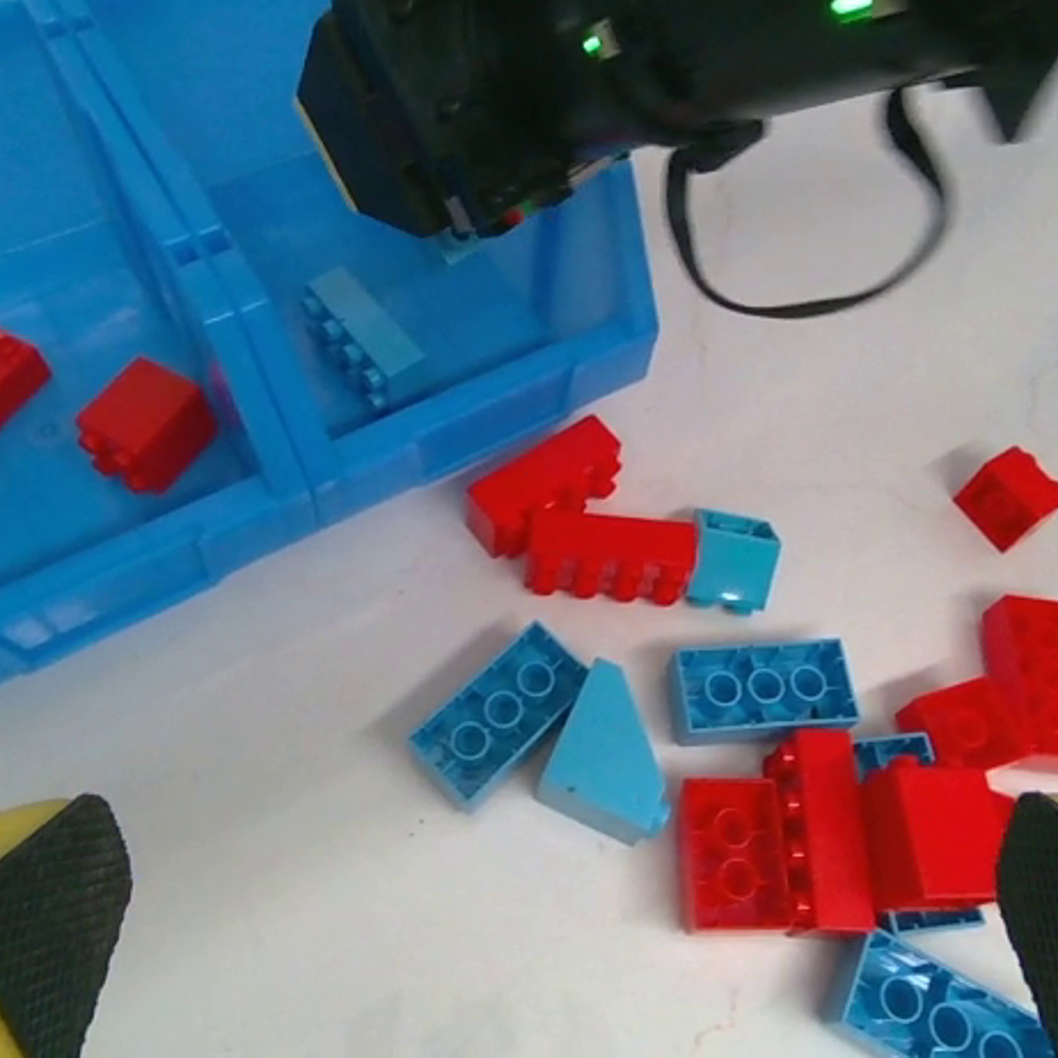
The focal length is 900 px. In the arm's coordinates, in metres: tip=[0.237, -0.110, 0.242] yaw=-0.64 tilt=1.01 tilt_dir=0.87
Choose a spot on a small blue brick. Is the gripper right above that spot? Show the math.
Small blue brick: at (601, 782)
Going straight down, the gripper lands at: (501, 998)
Gap right in the picture ≈ 0.030 m
Gap up in the picture ≈ 0.061 m
Picture right, in the arm's axes = (cos(yaw), sin(yaw)) = (cos(-0.64), sin(-0.64)) = (0.802, -0.597)
Picture up, in the arm's axes = (-sin(yaw), cos(yaw)) = (0.597, 0.802)
Move = gap right × picture right + gap up × picture up = 0.030 × (0.802, -0.597) + 0.061 × (0.597, 0.802) = (0.060, 0.031) m
Target = tip + move = (0.237, -0.110) + (0.060, 0.031) = (0.297, -0.079) m
Distance to move = √(0.060² + 0.031²) = 0.068 m
Lined up (within 0.02 m)? 0.068 ≥ 0.02, so no
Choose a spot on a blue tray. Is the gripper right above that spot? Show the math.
Blue tray: at (72, 159)
Going straight down, the gripper lands at: (501, 998)
Gap right in the picture ≈ -0.203 m
Gap up in the picture ≈ 0.334 m
Picture right, in the arm's axes = (cos(yaw), sin(yaw)) = (cos(-0.64), sin(-0.64)) = (0.802, -0.597)
Picture up, in the arm's axes = (-sin(yaw), cos(yaw)) = (0.597, 0.802)
Move = gap right × picture right + gap up × picture up = -0.203 × (0.802, -0.597) + 0.334 × (0.597, 0.802) = (0.037, 0.389) m
Target = tip + move = (0.237, -0.110) + (0.037, 0.389) = (0.274, 0.279) m
Distance to move = √(0.037² + 0.389²) = 0.391 m
Lined up (within 0.02 m)? 0.391 ≥ 0.02, so no
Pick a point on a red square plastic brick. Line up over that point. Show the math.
Red square plastic brick: at (147, 427)
Going straight down, the gripper lands at: (501, 998)
Gap right in the picture ≈ -0.142 m
Gap up in the picture ≈ 0.192 m
Picture right, in the arm's axes = (cos(yaw), sin(yaw)) = (cos(-0.64), sin(-0.64)) = (0.802, -0.597)
Picture up, in the arm's axes = (-sin(yaw), cos(yaw)) = (0.597, 0.802)
Move = gap right × picture right + gap up × picture up = -0.142 × (0.802, -0.597) + 0.192 × (0.597, 0.802) = (0.001, 0.239) m
Target = tip + move = (0.237, -0.110) + (0.001, 0.239) = (0.238, 0.129) m
Distance to move = √(0.001² + 0.239²) = 0.239 m
Lined up already (within 0.02 m)? 0.239 ≥ 0.02, so no
